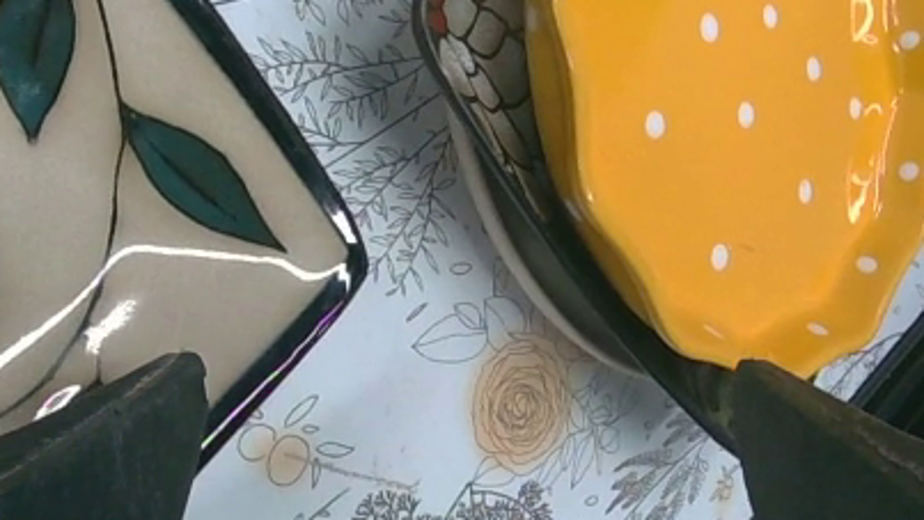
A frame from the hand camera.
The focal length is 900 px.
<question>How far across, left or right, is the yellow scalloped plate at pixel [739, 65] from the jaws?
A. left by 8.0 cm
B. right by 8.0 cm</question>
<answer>B</answer>
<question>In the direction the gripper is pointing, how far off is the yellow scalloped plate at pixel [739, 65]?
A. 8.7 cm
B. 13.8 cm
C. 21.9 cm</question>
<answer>B</answer>
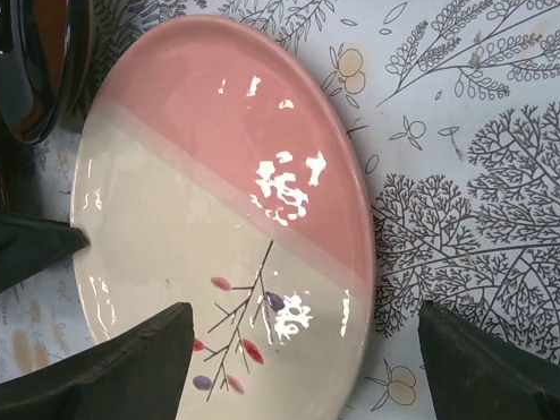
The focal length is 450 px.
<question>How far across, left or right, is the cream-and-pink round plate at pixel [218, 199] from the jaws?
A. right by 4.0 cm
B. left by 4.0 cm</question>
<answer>B</answer>
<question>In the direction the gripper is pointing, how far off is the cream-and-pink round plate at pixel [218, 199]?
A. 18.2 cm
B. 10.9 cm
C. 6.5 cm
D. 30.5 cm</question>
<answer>C</answer>
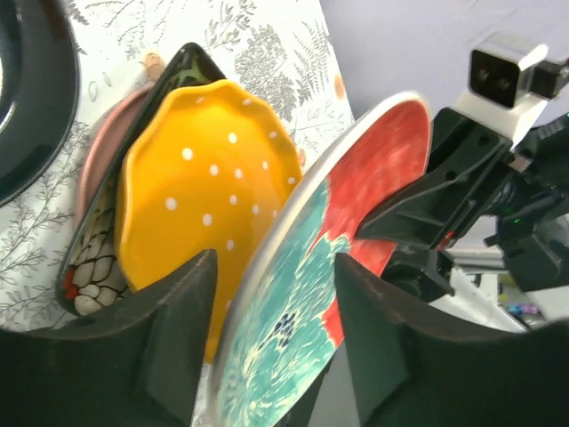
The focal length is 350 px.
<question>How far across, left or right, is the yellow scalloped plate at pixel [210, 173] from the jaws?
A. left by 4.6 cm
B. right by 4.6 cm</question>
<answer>A</answer>
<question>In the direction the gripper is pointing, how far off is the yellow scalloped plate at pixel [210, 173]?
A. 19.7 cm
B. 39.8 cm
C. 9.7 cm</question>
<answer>C</answer>
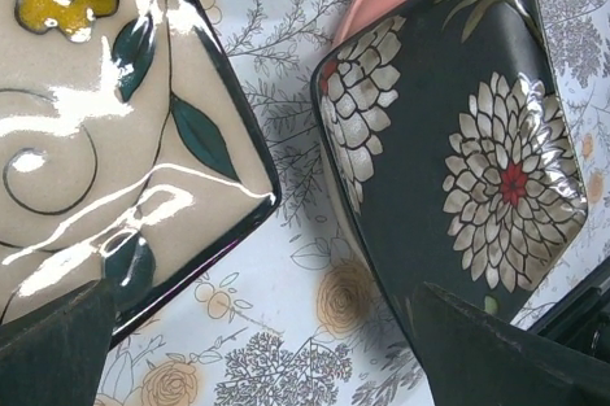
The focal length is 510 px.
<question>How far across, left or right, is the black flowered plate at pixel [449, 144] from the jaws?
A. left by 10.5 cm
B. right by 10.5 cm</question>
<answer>B</answer>
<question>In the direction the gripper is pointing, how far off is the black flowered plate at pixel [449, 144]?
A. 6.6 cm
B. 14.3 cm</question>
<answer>B</answer>
